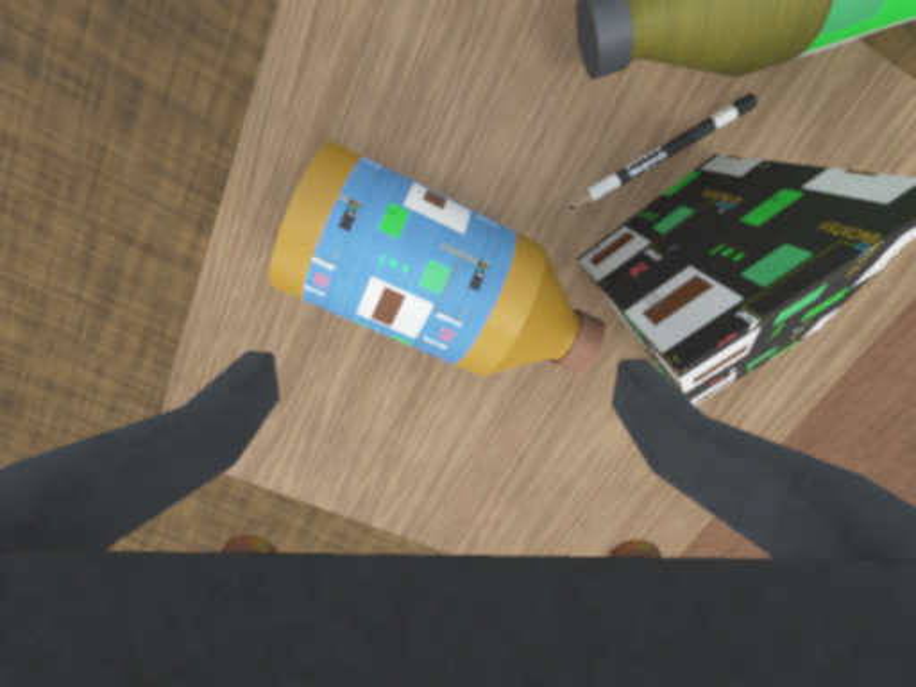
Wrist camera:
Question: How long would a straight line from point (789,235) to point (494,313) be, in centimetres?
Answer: About 10.5 centimetres

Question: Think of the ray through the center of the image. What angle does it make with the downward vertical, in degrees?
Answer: About 24 deg

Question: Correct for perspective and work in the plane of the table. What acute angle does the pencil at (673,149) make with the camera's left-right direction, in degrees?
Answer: About 31 deg

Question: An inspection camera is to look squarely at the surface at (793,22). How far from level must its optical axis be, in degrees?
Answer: About 56 deg

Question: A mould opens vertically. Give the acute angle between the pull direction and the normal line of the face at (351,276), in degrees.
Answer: About 8 deg

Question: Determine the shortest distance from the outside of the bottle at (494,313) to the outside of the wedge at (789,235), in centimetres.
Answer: About 0.9 centimetres

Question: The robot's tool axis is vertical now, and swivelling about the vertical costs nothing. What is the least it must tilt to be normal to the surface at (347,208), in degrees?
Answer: About 32 deg

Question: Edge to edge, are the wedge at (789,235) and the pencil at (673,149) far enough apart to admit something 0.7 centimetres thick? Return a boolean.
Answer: True

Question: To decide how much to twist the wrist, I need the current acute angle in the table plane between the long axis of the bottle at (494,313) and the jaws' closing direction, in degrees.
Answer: About 24 deg

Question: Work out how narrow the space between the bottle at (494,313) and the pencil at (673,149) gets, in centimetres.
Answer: About 2.9 centimetres

